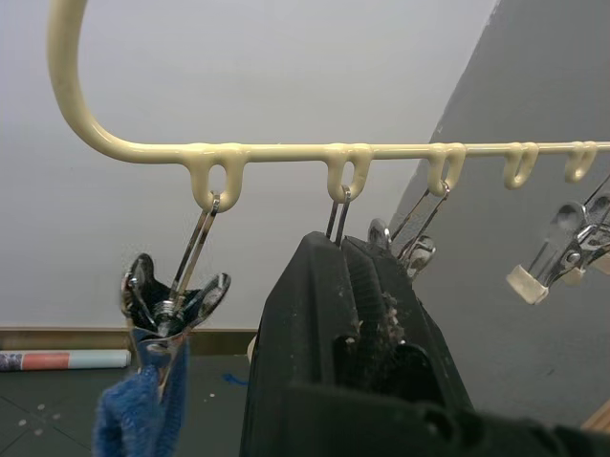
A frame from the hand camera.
Prompt: Which of the point at (251, 155) and the point at (421, 380) is the camera farther from?
Response: the point at (251, 155)

Prompt: Quick one: depth of the point at (381, 384) (millimeters)?
Response: 65 millimetres

Prompt: I want to know how far the point at (421, 380) is from the point at (381, 384). (in millimeters)
Response: 7 millimetres

Prompt: depth of the point at (385, 333)
(in millimeters)
Response: 66 millimetres

Prompt: Depth estimate for the point at (68, 42), please. (in millimeters)
Response: 68 millimetres

Prompt: Depth-wise, how much farther is the point at (503, 32) than the point at (535, 146) (millimeters)?
Response: 630 millimetres

